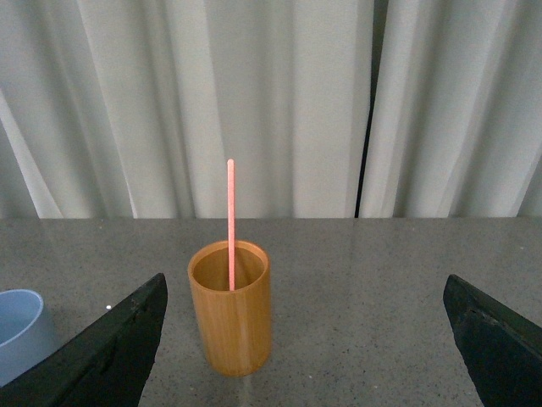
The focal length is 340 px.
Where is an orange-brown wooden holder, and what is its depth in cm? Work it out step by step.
Position in the image: (234, 318)
Edge pixels: (195, 309), (269, 307)
Size in pixels = √((269 − 195)² + (309 − 307)²) = 74 px
Physical size ≈ 7.4 cm
Distance from the camera = focal length × physical size ÷ size in pixels = 340 × 7.4 ÷ 74 = 34.0 cm
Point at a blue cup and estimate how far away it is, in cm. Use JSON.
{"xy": [29, 338], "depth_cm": 30.3}
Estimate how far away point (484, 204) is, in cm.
66.2
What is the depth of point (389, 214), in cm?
65.9
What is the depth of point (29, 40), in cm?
50.9
